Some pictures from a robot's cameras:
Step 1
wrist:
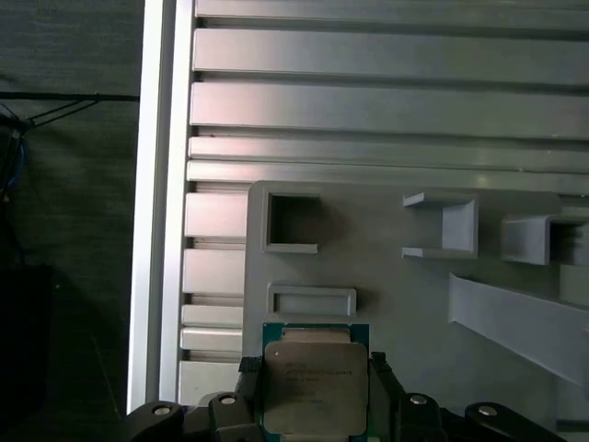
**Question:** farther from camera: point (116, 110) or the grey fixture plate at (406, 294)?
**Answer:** point (116, 110)

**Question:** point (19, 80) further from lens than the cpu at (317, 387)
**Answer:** yes

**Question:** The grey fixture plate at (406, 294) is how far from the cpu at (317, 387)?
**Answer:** about 124 millimetres

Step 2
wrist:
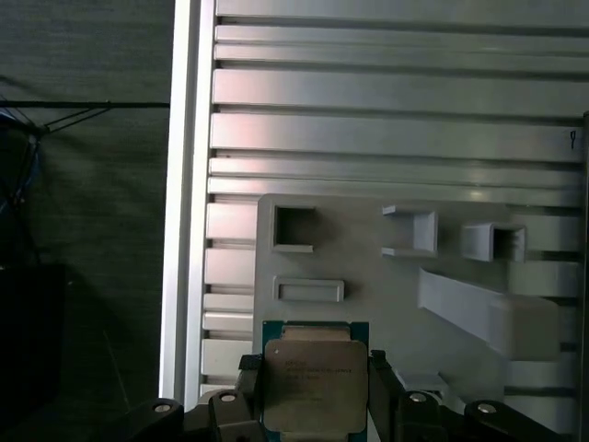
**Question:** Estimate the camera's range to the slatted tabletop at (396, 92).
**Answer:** about 323 millimetres

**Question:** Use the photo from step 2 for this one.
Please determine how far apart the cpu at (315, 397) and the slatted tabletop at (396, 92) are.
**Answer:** about 269 millimetres

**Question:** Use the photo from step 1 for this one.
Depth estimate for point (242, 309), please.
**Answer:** about 258 millimetres

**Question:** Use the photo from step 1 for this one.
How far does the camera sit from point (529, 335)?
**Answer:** about 168 millimetres

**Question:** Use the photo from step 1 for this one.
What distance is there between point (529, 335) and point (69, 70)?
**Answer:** about 1399 millimetres

